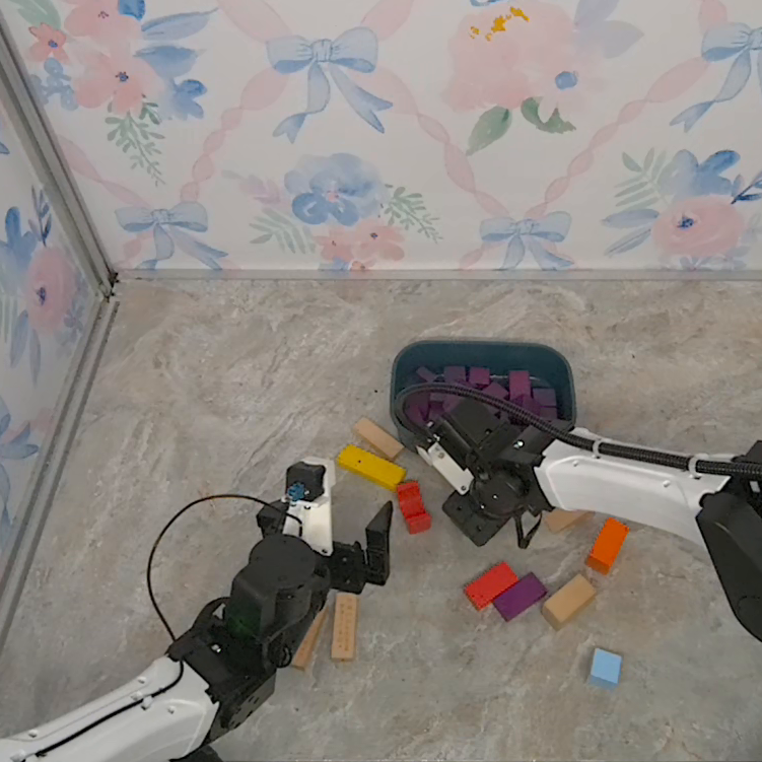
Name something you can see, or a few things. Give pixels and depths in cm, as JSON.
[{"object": "red arch brick", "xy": [418, 518], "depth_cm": 94.9}]
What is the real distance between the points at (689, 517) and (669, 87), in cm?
68.1
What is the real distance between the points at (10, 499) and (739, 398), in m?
1.011
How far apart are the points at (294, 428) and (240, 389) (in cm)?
10.9
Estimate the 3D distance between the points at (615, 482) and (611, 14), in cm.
62.3
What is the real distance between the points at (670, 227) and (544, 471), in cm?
68.1
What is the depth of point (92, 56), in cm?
97.3
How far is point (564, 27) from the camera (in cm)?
95.1
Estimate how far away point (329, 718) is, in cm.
81.7
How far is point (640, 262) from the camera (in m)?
1.257
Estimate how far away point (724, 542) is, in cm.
51.4
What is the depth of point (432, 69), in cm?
100.0
